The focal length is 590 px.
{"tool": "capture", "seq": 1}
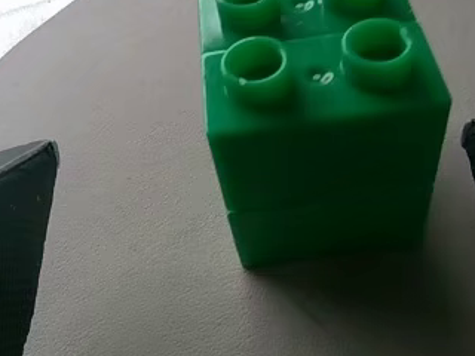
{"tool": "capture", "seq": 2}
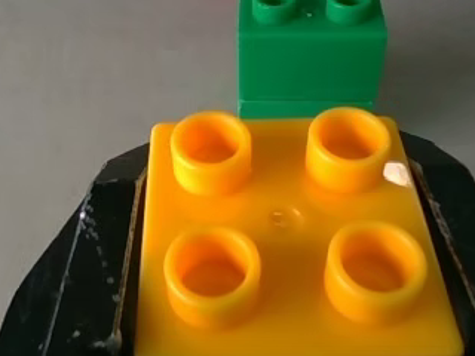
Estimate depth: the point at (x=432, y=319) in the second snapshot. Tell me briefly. Depth: 63 millimeters.
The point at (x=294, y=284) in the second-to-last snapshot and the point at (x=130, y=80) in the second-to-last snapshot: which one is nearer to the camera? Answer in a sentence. The closer one is the point at (x=294, y=284) in the second-to-last snapshot.
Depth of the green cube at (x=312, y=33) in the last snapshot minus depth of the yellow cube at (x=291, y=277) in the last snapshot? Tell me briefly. Around 52 millimeters deeper.
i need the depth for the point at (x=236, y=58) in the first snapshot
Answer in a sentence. It's roughly 81 millimeters from the lens.
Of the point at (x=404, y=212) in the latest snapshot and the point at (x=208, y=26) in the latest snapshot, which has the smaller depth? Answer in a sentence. The closer one is the point at (x=404, y=212) in the latest snapshot.
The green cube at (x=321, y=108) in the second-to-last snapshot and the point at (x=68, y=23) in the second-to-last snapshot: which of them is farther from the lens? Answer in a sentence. The point at (x=68, y=23) in the second-to-last snapshot is more distant.
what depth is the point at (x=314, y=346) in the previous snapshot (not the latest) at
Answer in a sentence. The point at (x=314, y=346) in the previous snapshot (not the latest) sits about 97 millimeters away.
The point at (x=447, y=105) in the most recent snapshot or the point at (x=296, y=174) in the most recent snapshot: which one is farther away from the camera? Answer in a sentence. That's the point at (x=447, y=105) in the most recent snapshot.
